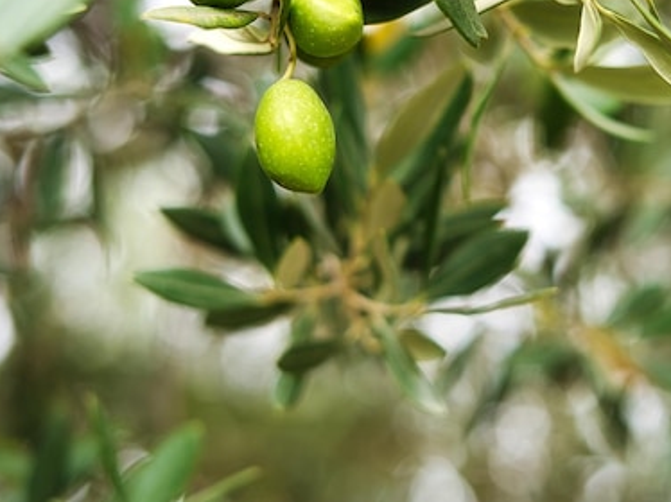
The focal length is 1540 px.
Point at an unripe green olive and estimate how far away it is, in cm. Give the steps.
Position in the image: (295, 137)
Opposite edges: (282, 79), (307, 192)
Apparent size = √((307 - 282)² + (192 - 79)²) = 116 px
Physical size ≈ 2.3 cm
Distance = focal length · physical size / apparent size = 1540 · 2.3 / 116 = 30.5 cm
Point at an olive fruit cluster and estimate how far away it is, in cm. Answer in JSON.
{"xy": [307, 8], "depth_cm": 31.1}
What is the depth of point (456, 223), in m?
0.464
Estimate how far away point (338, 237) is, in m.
0.461
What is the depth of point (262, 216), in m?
0.441
